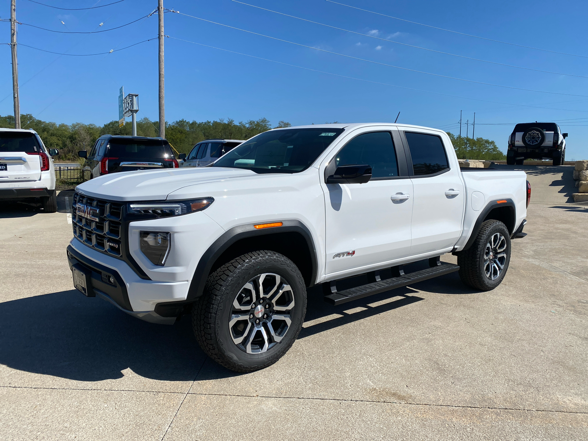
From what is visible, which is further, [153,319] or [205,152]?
[205,152]

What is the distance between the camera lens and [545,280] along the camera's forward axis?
237 inches

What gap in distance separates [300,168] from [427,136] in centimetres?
189

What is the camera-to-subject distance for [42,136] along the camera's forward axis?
250 feet

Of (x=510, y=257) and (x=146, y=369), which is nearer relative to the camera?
(x=146, y=369)

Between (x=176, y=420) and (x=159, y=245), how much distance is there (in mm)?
1081

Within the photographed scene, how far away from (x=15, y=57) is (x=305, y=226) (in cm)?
2562

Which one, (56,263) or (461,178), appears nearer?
(461,178)

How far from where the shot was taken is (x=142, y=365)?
3.43 m

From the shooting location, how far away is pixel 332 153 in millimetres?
3830

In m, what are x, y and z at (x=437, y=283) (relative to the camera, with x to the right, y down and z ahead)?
(1.87, 0.82, 5.87)

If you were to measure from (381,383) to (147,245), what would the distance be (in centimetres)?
189

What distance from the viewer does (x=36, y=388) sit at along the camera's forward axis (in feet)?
10.0

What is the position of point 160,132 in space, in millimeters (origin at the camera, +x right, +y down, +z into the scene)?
(-5381, -3521, 18094)

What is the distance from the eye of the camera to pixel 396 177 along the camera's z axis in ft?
14.1

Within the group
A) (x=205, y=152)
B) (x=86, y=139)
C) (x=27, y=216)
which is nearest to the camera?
(x=27, y=216)

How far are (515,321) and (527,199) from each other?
2.15 m

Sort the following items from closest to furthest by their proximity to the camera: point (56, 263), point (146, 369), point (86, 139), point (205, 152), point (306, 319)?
point (146, 369)
point (306, 319)
point (56, 263)
point (205, 152)
point (86, 139)

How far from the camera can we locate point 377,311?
184 inches

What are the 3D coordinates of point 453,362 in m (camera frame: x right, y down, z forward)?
(1.26, 1.13, 3.56)

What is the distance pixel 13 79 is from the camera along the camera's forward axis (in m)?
22.8

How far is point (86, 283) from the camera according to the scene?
3281mm

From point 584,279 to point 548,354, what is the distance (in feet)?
9.82
